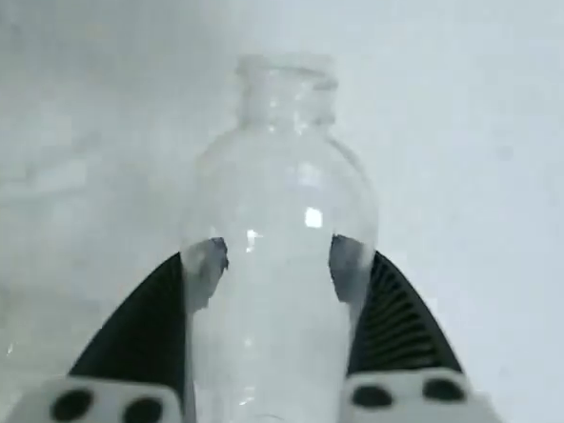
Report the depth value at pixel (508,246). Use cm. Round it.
Pixel (508,246) sits about 20 centimetres away.

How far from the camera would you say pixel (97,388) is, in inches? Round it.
Somewhere near 3 inches.

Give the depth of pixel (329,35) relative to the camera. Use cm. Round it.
Approximately 17 centimetres.

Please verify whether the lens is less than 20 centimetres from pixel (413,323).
Yes

